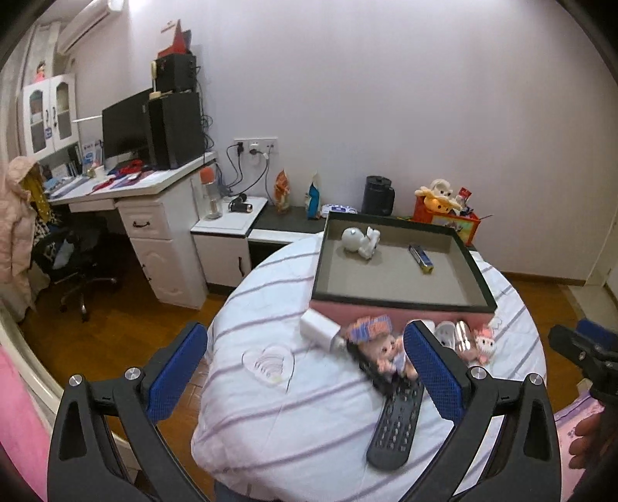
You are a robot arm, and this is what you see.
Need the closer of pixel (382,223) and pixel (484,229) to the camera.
pixel (382,223)

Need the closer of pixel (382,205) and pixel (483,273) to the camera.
pixel (483,273)

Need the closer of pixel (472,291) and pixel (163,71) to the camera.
pixel (472,291)

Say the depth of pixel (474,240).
1.282 m

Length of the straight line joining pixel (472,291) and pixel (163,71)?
1.350 m

